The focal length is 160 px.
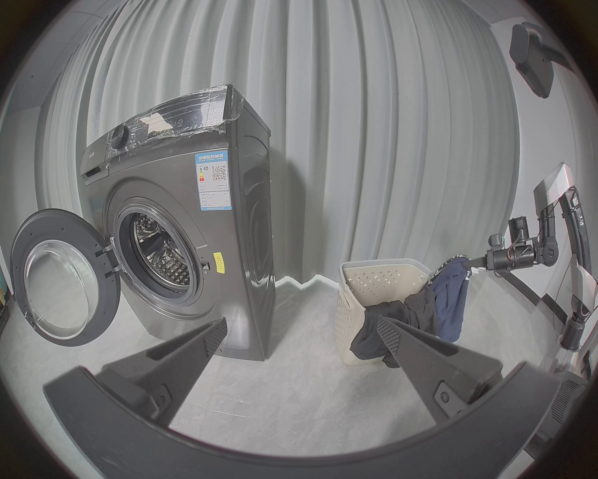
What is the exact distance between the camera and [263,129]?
459 millimetres

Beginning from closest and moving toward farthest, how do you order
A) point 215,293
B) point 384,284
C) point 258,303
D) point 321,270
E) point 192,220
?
point 192,220 < point 215,293 < point 258,303 < point 384,284 < point 321,270

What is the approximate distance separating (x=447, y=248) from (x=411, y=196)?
55.2 cm

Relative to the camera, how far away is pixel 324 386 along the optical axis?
0.452 meters

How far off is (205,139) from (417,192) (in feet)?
3.345

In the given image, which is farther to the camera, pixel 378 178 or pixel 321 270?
pixel 321 270

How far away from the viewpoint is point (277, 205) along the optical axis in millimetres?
813

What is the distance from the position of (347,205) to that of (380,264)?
0.342 m

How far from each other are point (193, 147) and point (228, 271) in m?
0.268

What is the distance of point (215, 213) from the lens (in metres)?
0.293

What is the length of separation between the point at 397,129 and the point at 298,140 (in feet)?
1.764

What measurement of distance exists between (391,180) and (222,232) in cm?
84.1

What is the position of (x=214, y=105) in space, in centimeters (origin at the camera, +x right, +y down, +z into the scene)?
(-14.7, -23.0, 21.0)

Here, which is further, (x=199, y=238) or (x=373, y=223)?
(x=373, y=223)

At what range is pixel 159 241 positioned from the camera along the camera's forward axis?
603 mm

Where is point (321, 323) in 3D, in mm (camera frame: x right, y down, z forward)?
(109, 413, 732)

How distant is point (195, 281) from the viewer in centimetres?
36.7

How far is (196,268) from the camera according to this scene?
359 mm

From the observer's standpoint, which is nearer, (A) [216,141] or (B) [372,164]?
(A) [216,141]

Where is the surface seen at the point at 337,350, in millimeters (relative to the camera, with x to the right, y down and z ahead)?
(163, 474, 588)

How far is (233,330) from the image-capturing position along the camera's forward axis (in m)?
0.441

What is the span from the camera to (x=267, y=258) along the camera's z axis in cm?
61.0

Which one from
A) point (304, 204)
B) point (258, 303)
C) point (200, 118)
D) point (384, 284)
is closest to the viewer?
point (200, 118)
